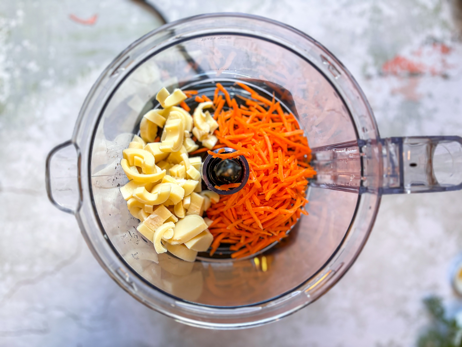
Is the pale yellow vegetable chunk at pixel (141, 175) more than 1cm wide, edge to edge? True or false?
true
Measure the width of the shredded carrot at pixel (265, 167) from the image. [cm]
roughly 9.7cm
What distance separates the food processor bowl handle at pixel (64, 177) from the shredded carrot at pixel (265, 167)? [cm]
roughly 16.1cm
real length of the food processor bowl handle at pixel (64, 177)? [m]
roughly 0.055m
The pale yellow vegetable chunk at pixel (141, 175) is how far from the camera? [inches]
roughly 11.8in
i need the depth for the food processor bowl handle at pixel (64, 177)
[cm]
roughly 34.0cm
